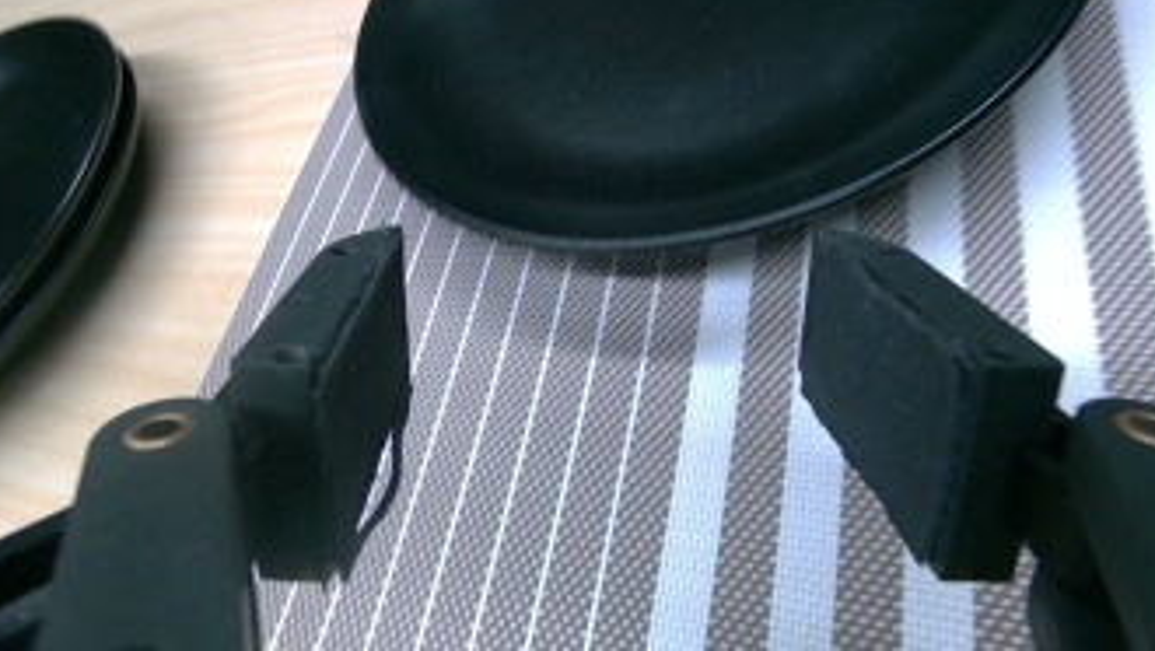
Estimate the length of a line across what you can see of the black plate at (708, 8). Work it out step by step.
Real span ≈ 19.7 cm
Edge pixels: (362, 29), (1065, 29)
Span in the image = 1065 − 362 = 703 px
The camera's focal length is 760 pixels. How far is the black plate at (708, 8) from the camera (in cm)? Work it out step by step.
Depth = focal length × real span / span in the image = 760 × 19.7 / 703 = 21.3 cm
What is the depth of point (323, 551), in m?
0.072
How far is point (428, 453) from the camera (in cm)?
19.2
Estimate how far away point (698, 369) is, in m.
0.177
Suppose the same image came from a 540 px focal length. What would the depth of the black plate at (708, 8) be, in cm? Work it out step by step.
Depth = focal length × real span / span in the image = 540 × 19.7 / 703 = 15.1 cm
